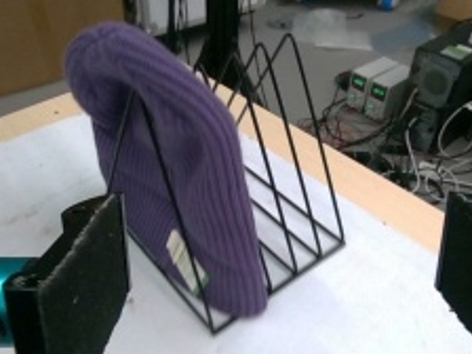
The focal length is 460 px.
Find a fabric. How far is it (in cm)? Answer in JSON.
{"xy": [218, 205], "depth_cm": 31.1}
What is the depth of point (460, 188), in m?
1.503
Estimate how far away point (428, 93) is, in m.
1.511
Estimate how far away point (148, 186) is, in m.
0.410
